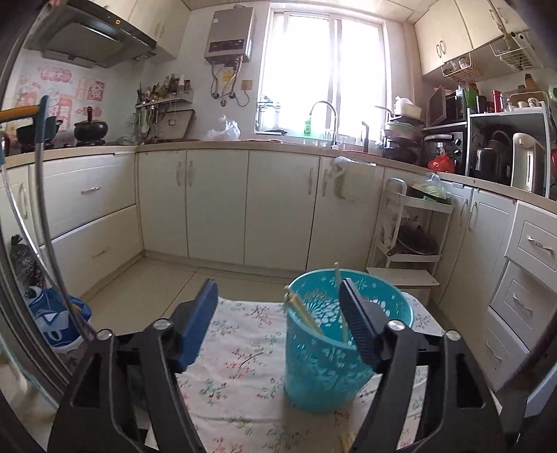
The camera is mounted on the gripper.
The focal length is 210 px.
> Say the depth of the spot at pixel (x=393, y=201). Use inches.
37.7
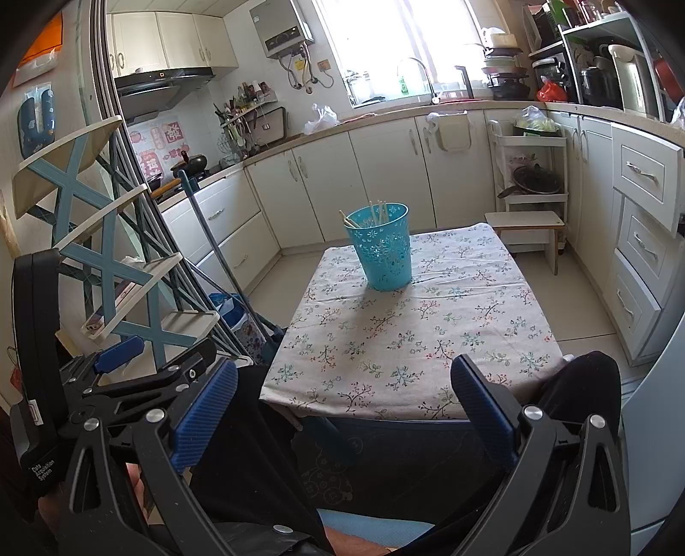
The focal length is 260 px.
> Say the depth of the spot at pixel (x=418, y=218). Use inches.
58.7
